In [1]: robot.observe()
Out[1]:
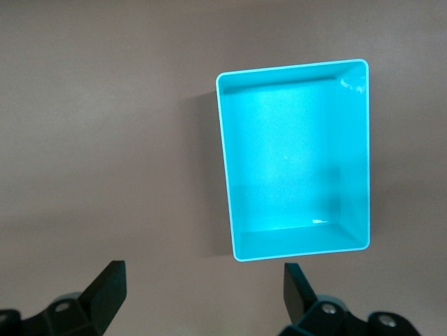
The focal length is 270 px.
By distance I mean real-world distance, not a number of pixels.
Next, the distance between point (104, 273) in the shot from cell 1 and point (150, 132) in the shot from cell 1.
42.5 centimetres
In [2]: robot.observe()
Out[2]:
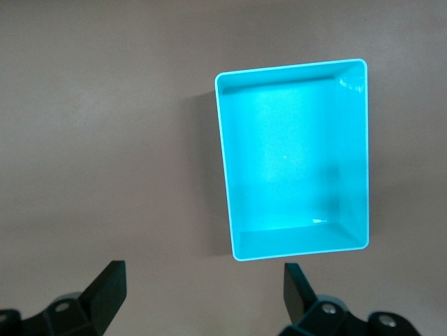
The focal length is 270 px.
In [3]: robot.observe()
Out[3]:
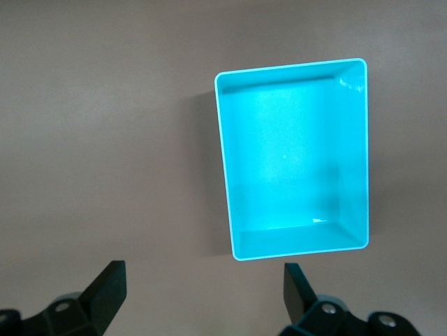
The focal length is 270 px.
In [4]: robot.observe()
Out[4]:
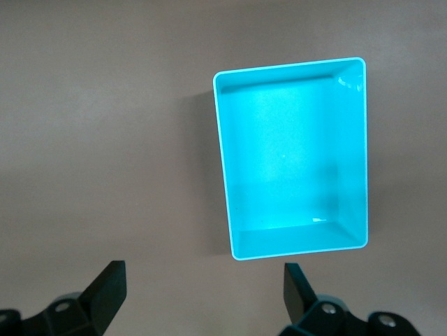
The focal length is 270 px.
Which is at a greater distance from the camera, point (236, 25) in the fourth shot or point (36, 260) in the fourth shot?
point (36, 260) in the fourth shot
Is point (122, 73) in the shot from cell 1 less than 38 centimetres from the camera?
no
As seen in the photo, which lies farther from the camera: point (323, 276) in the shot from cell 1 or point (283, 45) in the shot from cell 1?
point (323, 276) in the shot from cell 1
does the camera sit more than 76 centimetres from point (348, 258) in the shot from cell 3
no
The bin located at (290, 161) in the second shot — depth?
54.0 centimetres
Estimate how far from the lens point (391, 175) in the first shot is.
54.0 centimetres
